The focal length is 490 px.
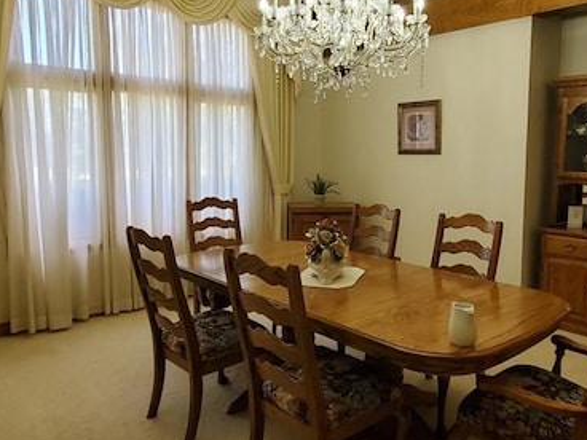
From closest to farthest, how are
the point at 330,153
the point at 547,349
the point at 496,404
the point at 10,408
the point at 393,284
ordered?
the point at 496,404, the point at 393,284, the point at 10,408, the point at 547,349, the point at 330,153

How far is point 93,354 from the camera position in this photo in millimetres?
3380

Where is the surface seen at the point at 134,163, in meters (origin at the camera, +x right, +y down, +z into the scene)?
(-1.29, -0.48, 4.07)

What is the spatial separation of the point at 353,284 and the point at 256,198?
8.82 ft

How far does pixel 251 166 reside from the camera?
478 cm

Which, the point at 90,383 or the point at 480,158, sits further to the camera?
the point at 480,158

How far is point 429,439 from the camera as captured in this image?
2087 mm

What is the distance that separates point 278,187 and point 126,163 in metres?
1.51

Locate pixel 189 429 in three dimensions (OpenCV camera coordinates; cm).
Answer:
(-47, 95, 231)

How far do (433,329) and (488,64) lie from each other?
9.31 feet

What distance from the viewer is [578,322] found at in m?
3.46

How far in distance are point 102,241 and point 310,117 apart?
251 centimetres

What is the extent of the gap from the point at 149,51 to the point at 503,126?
2955 millimetres

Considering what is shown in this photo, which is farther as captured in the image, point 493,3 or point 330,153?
point 330,153

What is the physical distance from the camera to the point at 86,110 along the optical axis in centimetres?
379

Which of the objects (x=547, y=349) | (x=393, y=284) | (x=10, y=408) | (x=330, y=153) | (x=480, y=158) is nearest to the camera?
(x=393, y=284)

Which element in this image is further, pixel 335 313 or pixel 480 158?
pixel 480 158

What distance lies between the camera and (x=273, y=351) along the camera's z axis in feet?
5.83

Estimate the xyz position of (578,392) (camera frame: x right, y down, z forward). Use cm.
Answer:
(108, 65, 180)

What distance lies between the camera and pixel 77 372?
313cm

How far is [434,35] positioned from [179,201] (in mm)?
2687

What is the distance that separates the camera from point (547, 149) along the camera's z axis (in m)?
3.75

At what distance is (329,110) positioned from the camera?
5.29 metres
